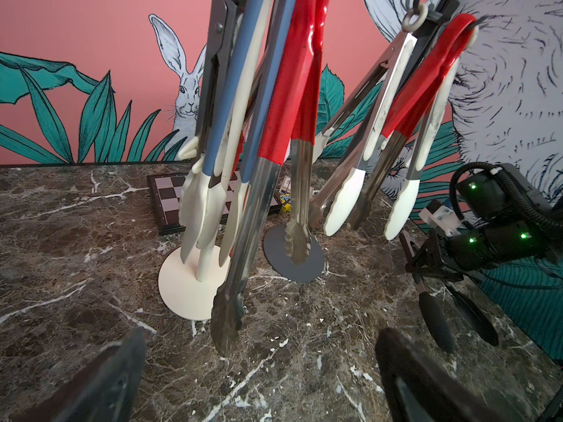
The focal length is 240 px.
The estimated depth of the surface at (513, 45) from the camera is 61.2 centimetres.
Measured in 3D, the distance from the surface at (39, 123) to the surface at (513, 45) is 106.9 centimetres.
The surface at (390, 76) has a depth from the camera of 26.6 centimetres.
The estimated distance from the surface at (348, 63) to the surface at (186, 62) is 46.5 centimetres.
When the surface at (4, 39) and the surface at (39, 123) are compared by camera distance, the farther is the surface at (39, 123).
